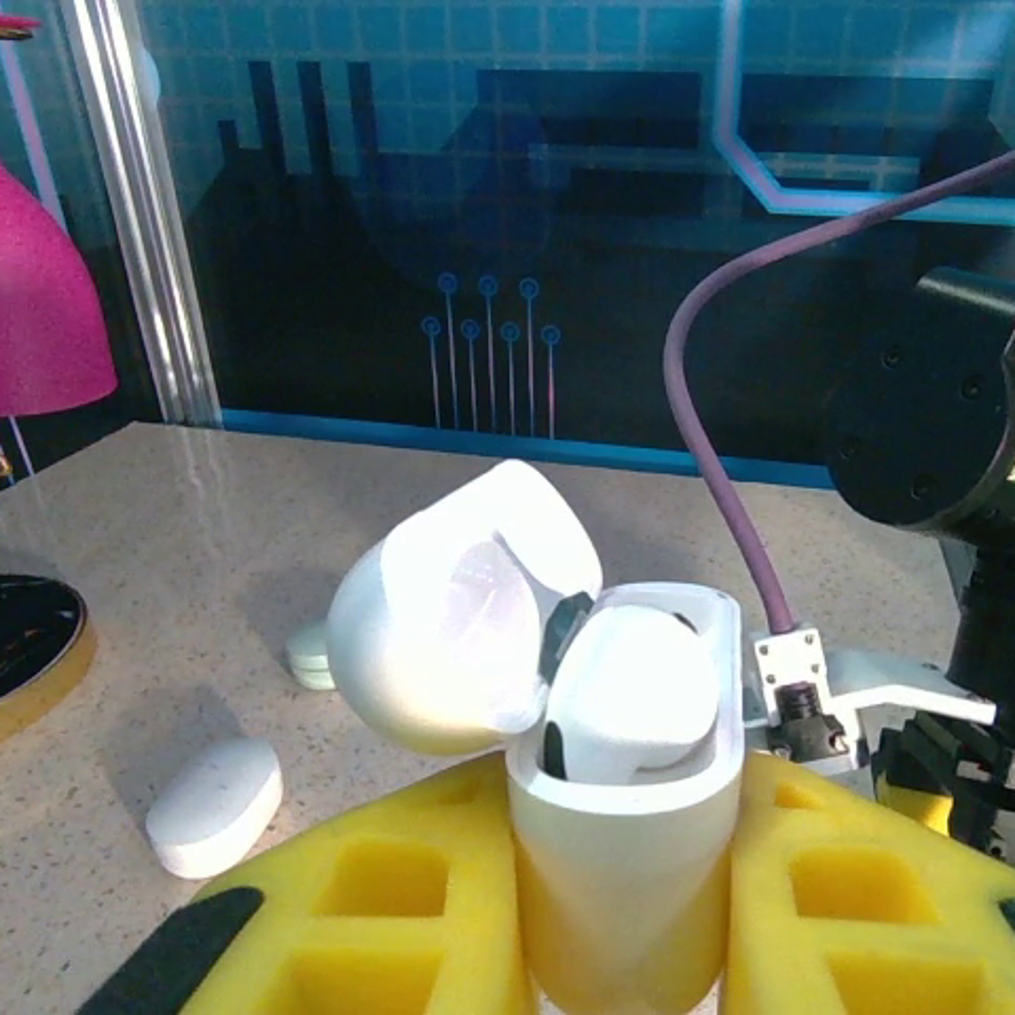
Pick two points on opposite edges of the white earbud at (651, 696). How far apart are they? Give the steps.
Real size ≈ 1.5 cm
Edges: (550, 690), (717, 701)
Apparent size = √((717 − 550)² + (701 − 690)²) = 167 px
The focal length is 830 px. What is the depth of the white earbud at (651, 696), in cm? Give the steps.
Depth = focal length × real size ÷ apparent size = 830 × 1.5 ÷ 167 = 7.5 cm
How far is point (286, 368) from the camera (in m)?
0.78
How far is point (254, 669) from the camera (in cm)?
44.4
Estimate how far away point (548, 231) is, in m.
0.67
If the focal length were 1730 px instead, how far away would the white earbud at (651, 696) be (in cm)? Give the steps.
Depth = focal length × real size ÷ apparent size = 1730 × 1.5 ÷ 167 = 15.5 cm
